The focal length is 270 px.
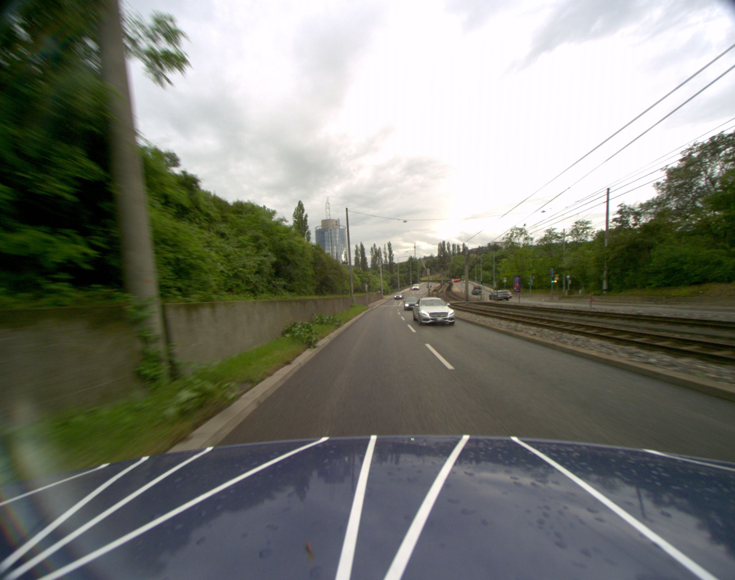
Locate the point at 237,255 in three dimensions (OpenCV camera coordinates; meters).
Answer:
(-4.24, -1.13, 9.07)

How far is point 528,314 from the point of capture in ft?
56.7

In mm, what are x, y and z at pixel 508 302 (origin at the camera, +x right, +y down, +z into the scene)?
(16771, 1554, 32016)

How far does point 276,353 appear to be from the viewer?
7104 mm

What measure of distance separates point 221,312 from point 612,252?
3550 centimetres

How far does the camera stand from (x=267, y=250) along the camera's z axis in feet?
39.2

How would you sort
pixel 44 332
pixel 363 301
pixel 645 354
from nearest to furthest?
pixel 44 332, pixel 645 354, pixel 363 301

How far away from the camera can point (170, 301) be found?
18.3 ft

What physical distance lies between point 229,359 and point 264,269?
199 inches

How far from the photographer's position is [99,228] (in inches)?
194

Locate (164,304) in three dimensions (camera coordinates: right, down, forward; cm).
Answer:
(-361, 27, 497)

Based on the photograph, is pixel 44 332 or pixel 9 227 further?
pixel 9 227

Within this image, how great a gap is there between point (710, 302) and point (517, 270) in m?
46.1

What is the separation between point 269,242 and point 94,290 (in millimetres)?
6497

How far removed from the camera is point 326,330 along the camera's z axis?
11.2 metres

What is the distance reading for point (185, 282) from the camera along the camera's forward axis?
6396mm

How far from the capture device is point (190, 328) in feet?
16.4

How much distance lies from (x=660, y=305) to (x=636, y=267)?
22.6 feet

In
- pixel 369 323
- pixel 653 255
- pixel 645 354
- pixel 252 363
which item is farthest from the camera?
pixel 653 255

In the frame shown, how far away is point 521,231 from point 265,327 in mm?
70429

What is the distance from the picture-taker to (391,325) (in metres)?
15.5

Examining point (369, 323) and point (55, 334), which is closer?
point (55, 334)

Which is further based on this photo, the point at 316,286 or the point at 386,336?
the point at 316,286
